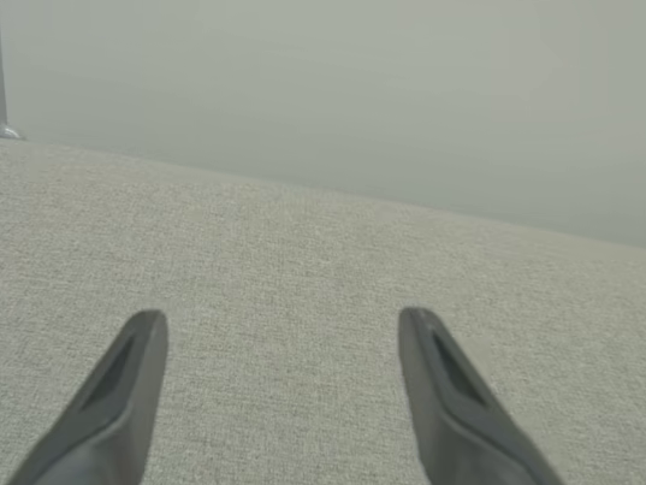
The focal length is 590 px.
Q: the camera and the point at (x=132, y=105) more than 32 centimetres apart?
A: yes
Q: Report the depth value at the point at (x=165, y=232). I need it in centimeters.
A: about 36.5 centimetres
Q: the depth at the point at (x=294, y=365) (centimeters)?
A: about 29.0 centimetres
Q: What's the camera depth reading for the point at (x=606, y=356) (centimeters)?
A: about 35.7 centimetres
